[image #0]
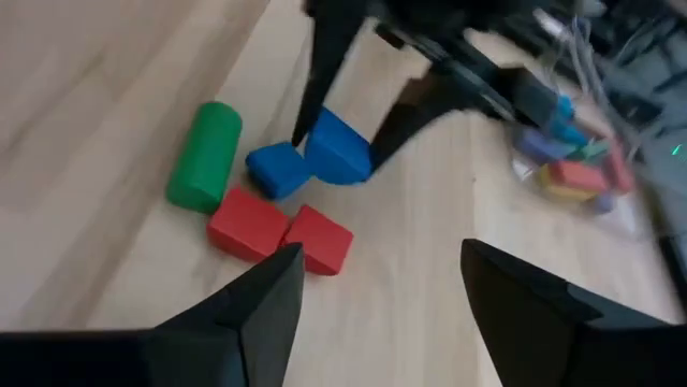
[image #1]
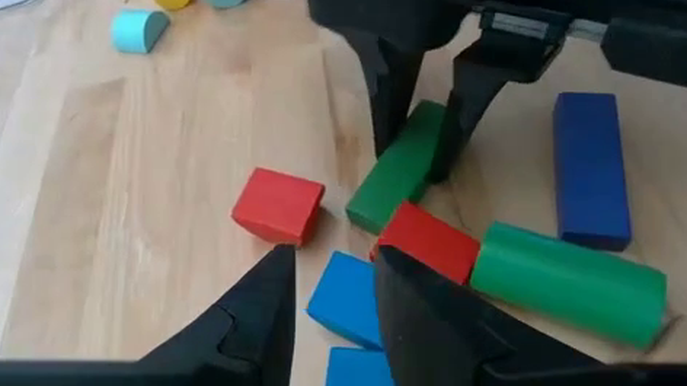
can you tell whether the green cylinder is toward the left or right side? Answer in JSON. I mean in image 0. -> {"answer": "left"}
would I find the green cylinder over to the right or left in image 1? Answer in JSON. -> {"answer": "right"}
